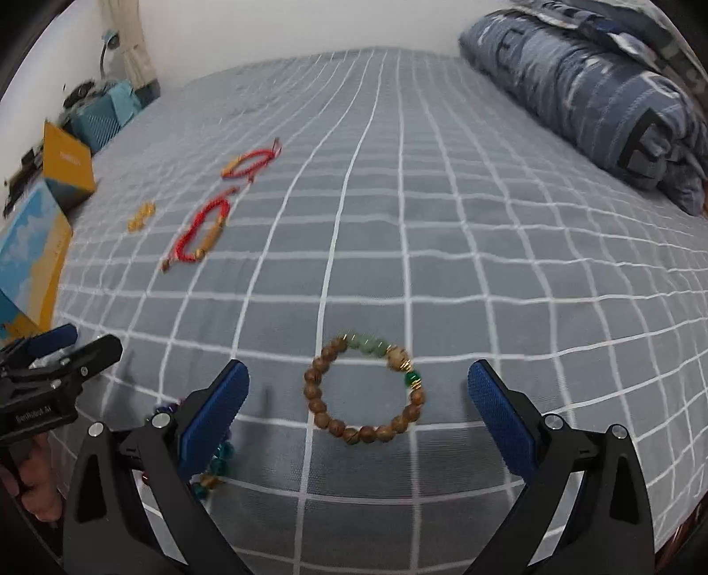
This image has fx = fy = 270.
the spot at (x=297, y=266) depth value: 18.0 cm.
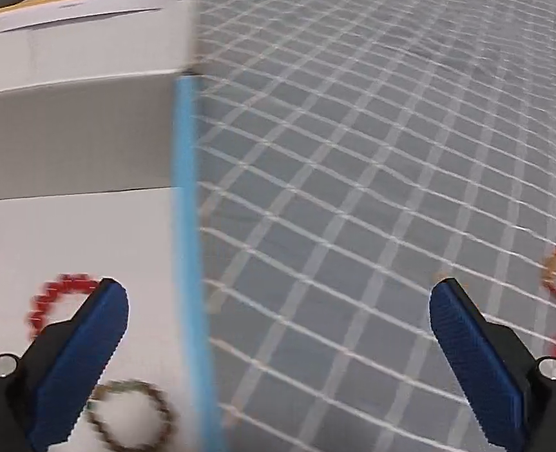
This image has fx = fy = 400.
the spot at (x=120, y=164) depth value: 30.7 cm.
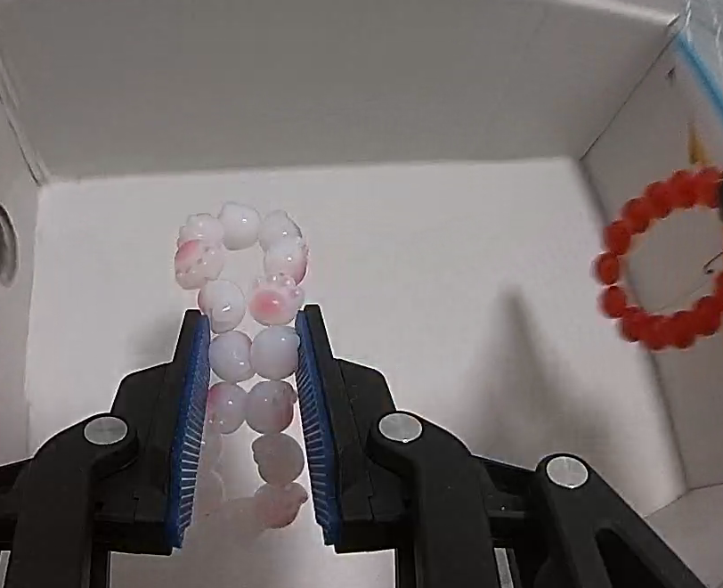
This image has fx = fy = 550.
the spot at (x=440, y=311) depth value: 26.8 cm.
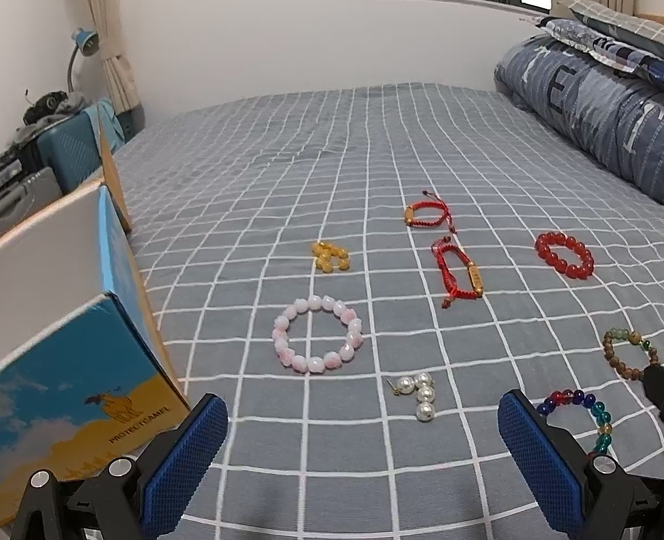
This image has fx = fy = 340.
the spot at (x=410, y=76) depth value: 107.6 cm.
